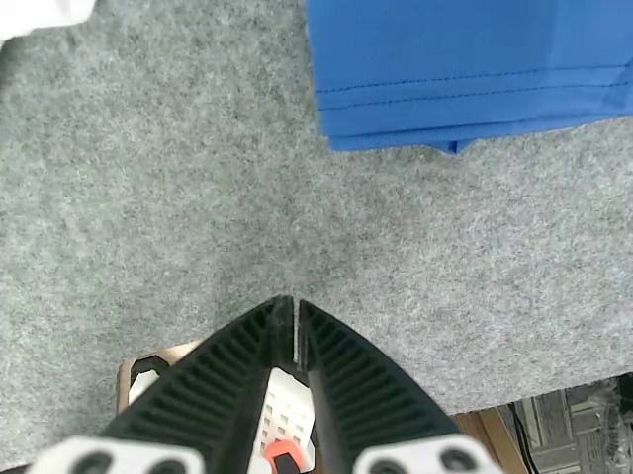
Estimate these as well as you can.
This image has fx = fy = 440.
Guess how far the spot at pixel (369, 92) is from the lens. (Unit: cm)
16.6cm.
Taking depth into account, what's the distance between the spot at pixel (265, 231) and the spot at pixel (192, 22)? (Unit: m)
0.095m.
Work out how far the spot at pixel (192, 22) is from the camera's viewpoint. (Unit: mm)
182mm.
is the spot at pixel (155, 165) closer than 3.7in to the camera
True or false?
False.
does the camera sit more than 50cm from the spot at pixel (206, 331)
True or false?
False.
